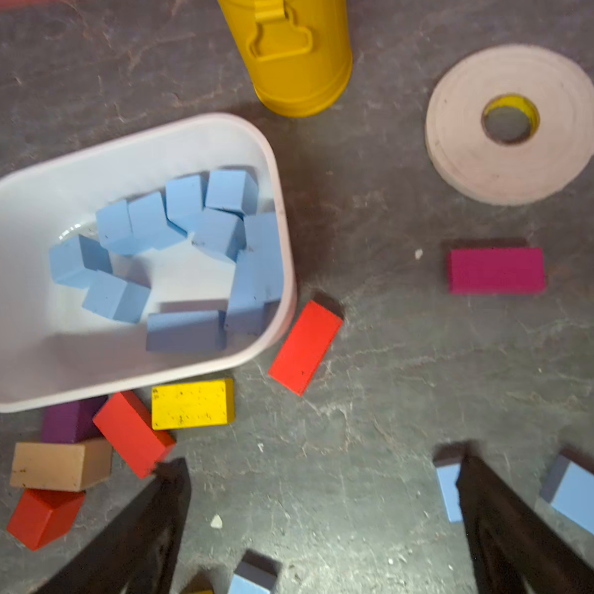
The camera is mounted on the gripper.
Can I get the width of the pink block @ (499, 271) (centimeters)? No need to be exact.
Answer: Roughly 3 centimeters
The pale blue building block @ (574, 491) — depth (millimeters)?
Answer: Roughly 202 millimeters
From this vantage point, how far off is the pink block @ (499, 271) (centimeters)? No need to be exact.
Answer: Roughly 23 centimeters
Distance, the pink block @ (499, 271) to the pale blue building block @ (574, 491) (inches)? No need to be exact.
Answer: Roughly 5 inches
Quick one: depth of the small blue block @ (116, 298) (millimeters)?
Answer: Roughly 255 millimeters
